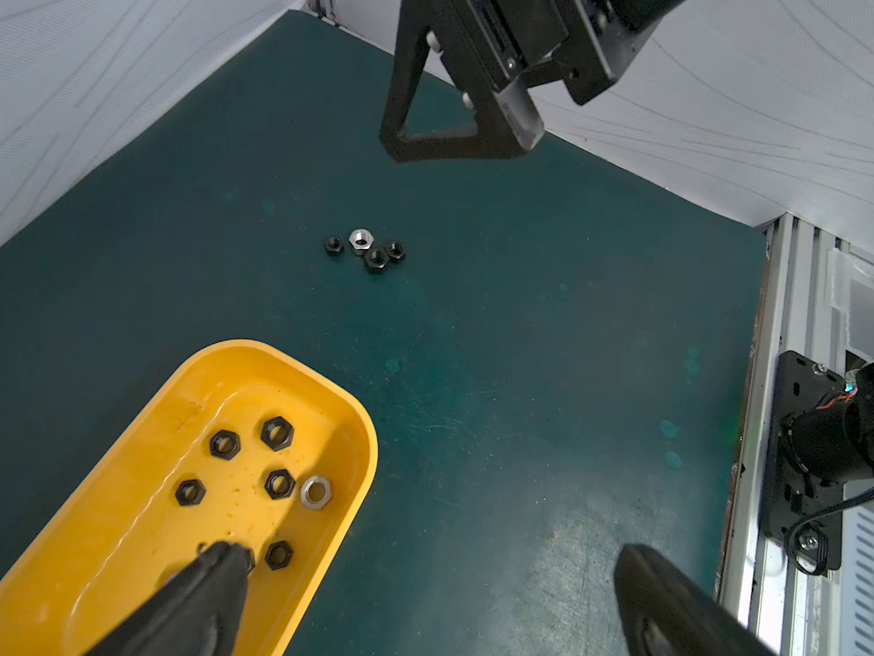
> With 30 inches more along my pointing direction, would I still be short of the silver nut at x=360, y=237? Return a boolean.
False
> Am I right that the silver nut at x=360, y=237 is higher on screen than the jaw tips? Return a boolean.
True
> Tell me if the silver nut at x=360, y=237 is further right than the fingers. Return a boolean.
False
